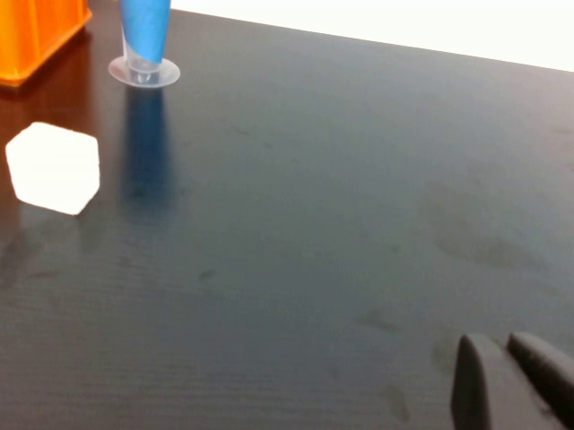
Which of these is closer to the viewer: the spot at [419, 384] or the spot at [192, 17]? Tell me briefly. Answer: Looks like the spot at [419, 384].
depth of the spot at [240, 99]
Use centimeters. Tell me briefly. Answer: 41.7 cm, roughly.
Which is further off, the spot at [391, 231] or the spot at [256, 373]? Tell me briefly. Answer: Probably the spot at [391, 231].
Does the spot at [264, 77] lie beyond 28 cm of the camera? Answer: Yes.
